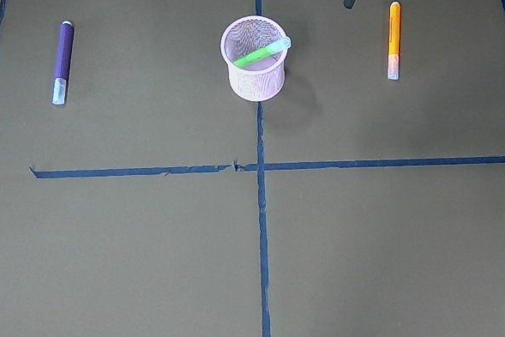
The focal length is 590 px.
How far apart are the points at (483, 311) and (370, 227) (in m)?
0.178
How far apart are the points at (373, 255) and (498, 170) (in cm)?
22.2
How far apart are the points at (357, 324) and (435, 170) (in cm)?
23.9
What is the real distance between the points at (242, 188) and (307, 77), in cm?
19.5
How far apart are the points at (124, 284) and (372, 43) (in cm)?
49.5
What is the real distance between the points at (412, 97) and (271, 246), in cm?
30.4
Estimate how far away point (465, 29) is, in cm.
94.7
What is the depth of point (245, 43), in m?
0.893
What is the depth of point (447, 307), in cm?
76.9
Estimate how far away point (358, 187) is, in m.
0.824
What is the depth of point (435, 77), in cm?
90.9
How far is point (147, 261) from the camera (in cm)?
77.7
